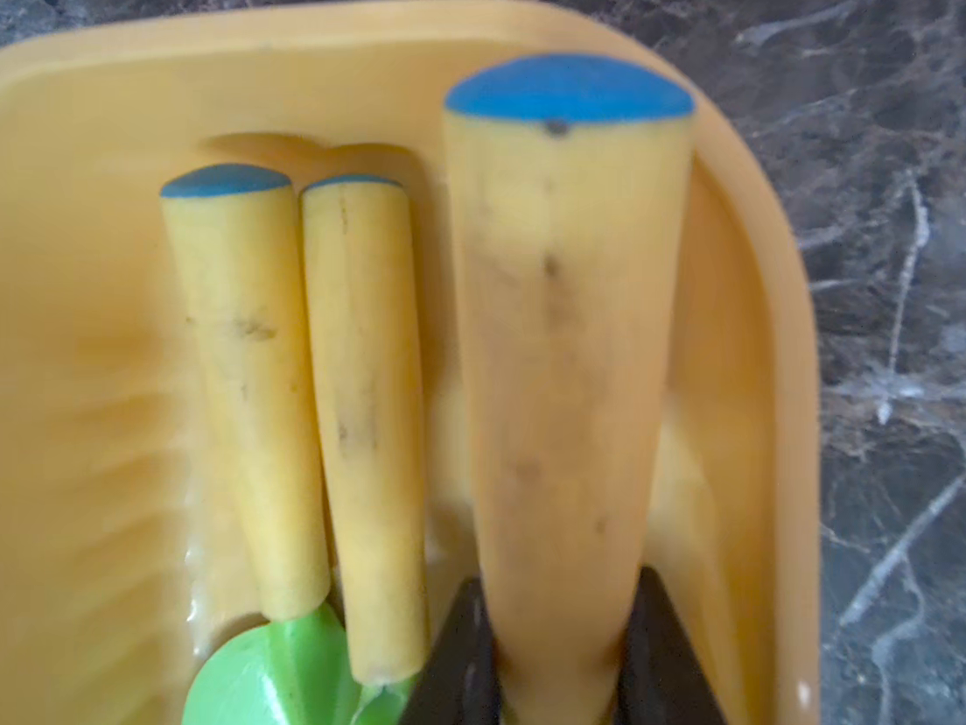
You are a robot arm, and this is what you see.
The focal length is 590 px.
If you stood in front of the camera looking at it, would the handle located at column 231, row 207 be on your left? no
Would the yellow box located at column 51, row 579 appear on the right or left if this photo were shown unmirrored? left
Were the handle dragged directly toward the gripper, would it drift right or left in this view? right
